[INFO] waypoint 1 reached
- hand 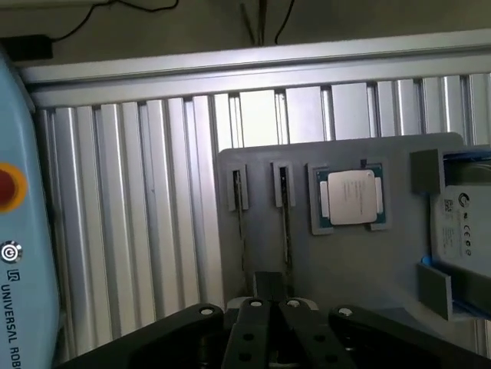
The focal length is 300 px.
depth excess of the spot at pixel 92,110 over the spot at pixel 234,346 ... 18 centimetres
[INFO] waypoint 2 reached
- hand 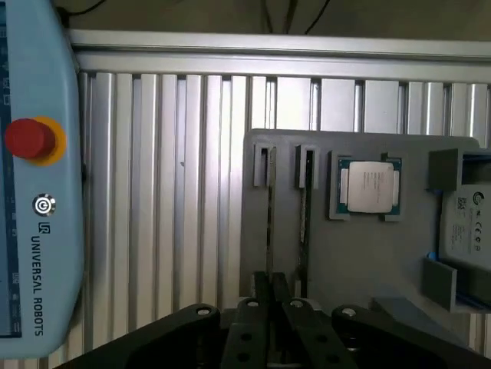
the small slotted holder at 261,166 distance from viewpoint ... 25 centimetres
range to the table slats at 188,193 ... 27 centimetres
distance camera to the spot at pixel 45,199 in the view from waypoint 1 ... 23 centimetres
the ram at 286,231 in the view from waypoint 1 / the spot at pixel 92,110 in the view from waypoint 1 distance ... 19 centimetres
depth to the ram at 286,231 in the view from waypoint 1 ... 25 centimetres
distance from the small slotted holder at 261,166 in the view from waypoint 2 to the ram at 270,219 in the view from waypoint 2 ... 5 centimetres
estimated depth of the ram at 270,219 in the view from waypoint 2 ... 27 centimetres
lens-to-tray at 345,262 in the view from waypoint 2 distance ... 27 centimetres
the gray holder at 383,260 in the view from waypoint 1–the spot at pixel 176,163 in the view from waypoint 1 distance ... 19 centimetres
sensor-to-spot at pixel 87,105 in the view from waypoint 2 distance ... 27 centimetres
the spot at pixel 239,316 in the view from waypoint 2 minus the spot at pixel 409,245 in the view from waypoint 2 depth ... -17 centimetres
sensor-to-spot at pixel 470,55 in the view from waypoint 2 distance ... 27 centimetres
